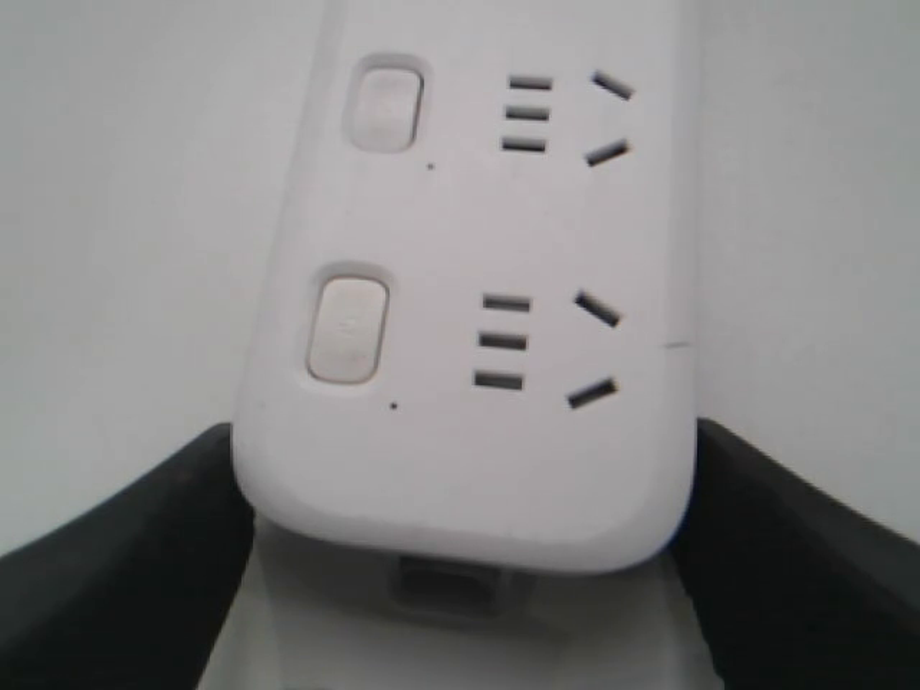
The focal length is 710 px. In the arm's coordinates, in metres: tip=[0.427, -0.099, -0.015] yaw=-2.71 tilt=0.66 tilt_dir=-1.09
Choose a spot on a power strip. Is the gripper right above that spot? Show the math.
Power strip: pixel (475, 288)
Spot straight below the gripper: (467, 501)
Gap right in the picture: about 0.002 m
Gap up in the picture: about 0.028 m
Picture right, in the arm's axes = (cos(yaw), sin(yaw)) = (cos(-2.71), sin(-2.71)) = (-0.908, -0.418)
Picture up, in the arm's axes = (-sin(yaw), cos(yaw)) = (0.418, -0.908)
Move = gap right * picture right + gap up * picture up = 0.002 * (-0.908, -0.418) + 0.028 * (0.418, -0.908) = (0.010, -0.026) m
New position = tip + move = (0.427, -0.099) + (0.010, -0.026) = (0.437, -0.125) m
Distance to move = sqrt(0.010^2 + (-0.026)^2) = 0.028 m
Lined up (within 0.02 m)? 0.028 >= 0.02, so no
